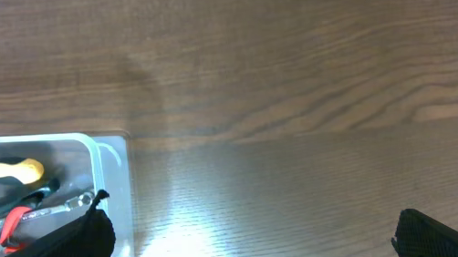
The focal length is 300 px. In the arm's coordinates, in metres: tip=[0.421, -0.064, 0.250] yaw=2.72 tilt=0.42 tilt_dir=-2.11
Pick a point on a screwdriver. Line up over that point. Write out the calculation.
Screwdriver: pixel (12, 171)
Where the gripper would land: (241, 152)
Error right in the image ~ -0.248 m
Error up in the image ~ -0.018 m
Image right, in the arm's axes = (cos(yaw), sin(yaw)) = (cos(2.72), sin(2.72)) = (-0.912, 0.409)
Image up, in the arm's axes = (-sin(yaw), cos(yaw)) = (-0.409, -0.912)
Move = error right * image right + error up * image up = -0.248 * (-0.912, 0.409) + (-0.018) * (-0.409, -0.912) = (0.234, -0.085) m
New position = tip + move = (0.421, -0.064) + (0.234, -0.085) = (0.655, -0.149) m
Length of the move = sqrt(0.234**2 + (-0.085)**2) = 0.249 m
Already lined up (within 0.02 m)? 0.249 >= 0.02, so no
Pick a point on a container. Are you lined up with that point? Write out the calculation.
Container: pixel (83, 159)
Where the gripper would land: (241, 152)
Error right in the image ~ -0.187 m
Error up in the image ~ -0.008 m
Image right, in the arm's axes = (cos(yaw), sin(yaw)) = (cos(2.72), sin(2.72)) = (-0.912, 0.409)
Image up, in the arm's axes = (-sin(yaw), cos(yaw)) = (-0.409, -0.912)
Move = error right * image right + error up * image up = -0.187 * (-0.912, 0.409) + (-0.008) * (-0.409, -0.912) = (0.174, -0.069) m
New position = tip + move = (0.421, -0.064) + (0.174, -0.069) = (0.595, -0.133) m
Length of the move = sqrt(0.174**2 + (-0.069)**2) = 0.187 m
Lined up (within 0.02 m)? 0.187 >= 0.02, so no
